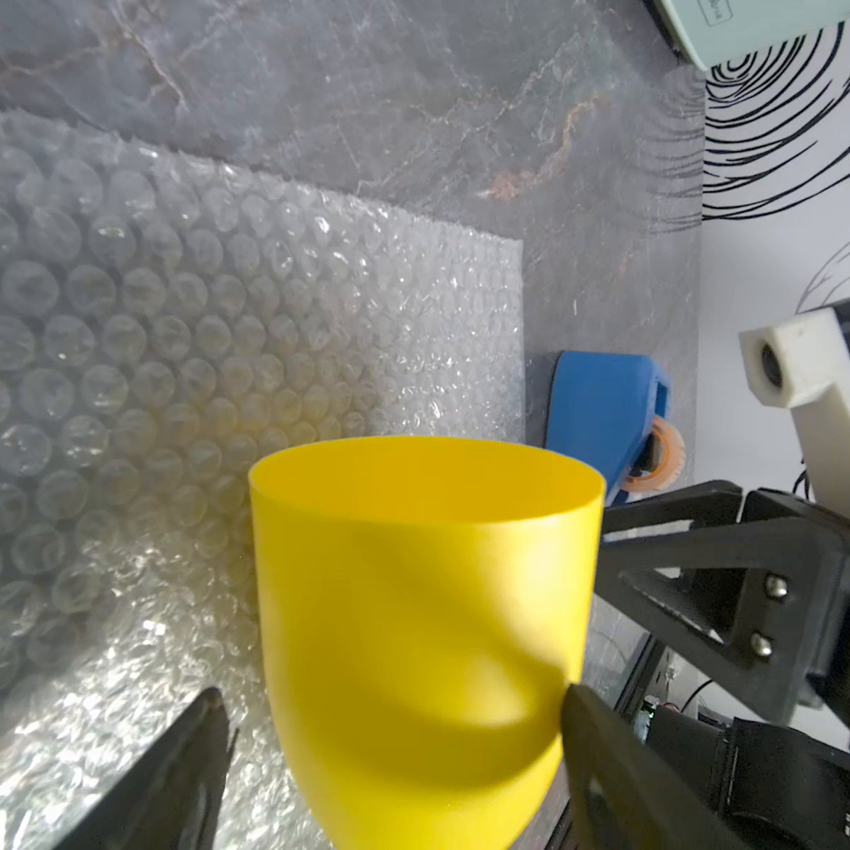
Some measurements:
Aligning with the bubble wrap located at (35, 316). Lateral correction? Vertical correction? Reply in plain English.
The in-plane displacement between the gripper axis and the bubble wrap located at (35, 316) amounts to 6.9 centimeters left and 6.5 centimeters up.
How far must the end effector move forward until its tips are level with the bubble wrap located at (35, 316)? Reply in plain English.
The gripper's remaining advance to be level with the bubble wrap located at (35, 316) is 2.9 centimeters.
